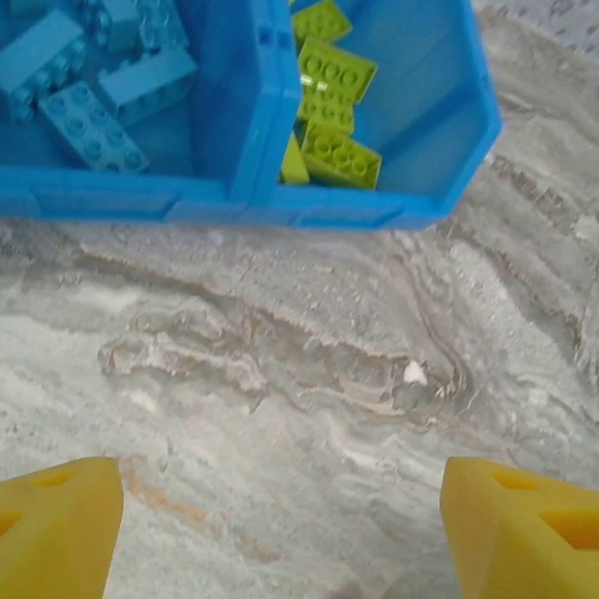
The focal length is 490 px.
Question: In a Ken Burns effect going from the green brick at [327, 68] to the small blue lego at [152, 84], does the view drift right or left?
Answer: left

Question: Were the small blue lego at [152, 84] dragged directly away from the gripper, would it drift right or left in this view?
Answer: left

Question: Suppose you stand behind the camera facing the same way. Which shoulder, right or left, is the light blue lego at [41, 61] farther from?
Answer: right

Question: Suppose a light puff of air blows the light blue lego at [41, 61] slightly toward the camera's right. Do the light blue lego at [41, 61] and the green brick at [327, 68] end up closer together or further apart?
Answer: closer together

